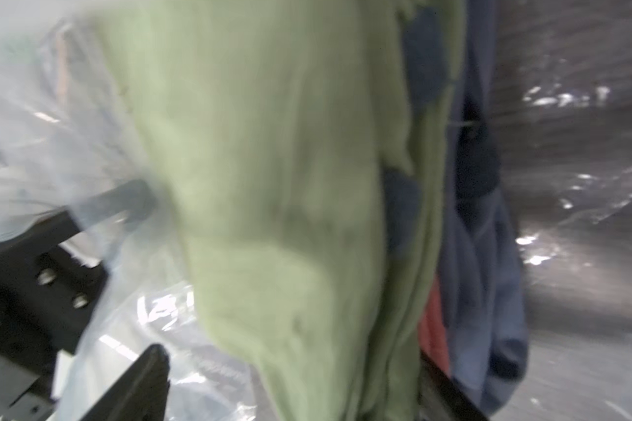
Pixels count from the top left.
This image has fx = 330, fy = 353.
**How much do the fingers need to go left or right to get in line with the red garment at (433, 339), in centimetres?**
Should be 3.7cm to the right.

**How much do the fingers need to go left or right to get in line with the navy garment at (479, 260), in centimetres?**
Should be 5.5cm to the right.

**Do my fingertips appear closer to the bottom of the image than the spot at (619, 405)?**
No.

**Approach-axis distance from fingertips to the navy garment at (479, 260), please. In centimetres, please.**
1.7cm in the pointing direction.

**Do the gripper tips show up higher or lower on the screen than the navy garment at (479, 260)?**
In the frame, the gripper tips appear lower than the navy garment at (479, 260).

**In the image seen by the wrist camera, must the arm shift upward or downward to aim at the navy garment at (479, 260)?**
Up, in the camera frame.

